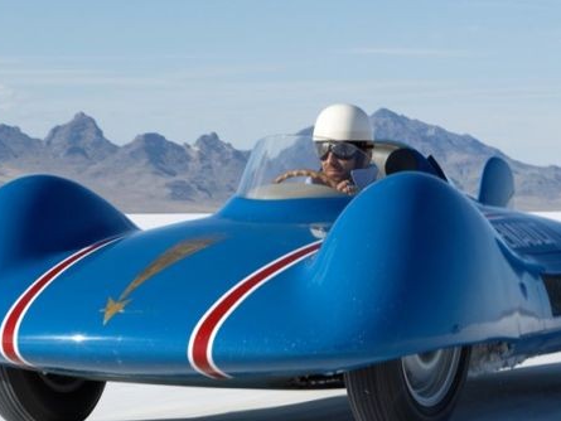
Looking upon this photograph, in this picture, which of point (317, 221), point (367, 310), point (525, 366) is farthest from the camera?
point (525, 366)

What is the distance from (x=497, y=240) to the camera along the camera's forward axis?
7.32 m

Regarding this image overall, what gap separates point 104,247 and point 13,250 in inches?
17.3

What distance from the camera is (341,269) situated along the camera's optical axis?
21.5 feet

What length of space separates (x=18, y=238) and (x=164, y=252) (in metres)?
0.93

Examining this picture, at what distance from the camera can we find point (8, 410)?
766cm

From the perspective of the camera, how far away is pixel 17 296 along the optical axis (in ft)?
23.7

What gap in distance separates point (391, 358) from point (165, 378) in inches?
41.5

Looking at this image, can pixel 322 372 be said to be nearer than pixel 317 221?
Yes

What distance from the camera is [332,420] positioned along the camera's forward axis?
7894 mm

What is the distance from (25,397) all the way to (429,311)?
2203mm

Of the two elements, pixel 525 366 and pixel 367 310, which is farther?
pixel 525 366

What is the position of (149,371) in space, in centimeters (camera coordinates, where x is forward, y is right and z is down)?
(658, -55, 68)

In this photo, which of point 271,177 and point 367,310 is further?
point 271,177

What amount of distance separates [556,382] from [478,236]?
9.92 ft

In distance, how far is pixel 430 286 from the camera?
6.55 metres

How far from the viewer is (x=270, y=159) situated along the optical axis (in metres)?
8.44

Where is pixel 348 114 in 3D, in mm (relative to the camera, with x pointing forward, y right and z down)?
(8460, 369, -524)

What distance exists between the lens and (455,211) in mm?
6919

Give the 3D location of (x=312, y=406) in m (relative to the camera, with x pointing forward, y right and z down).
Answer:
(8.55, 0.17, 1.08)

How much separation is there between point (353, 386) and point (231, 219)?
167cm

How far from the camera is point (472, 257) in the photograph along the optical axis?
6871 mm

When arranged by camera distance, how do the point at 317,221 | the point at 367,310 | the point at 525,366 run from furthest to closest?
1. the point at 525,366
2. the point at 317,221
3. the point at 367,310
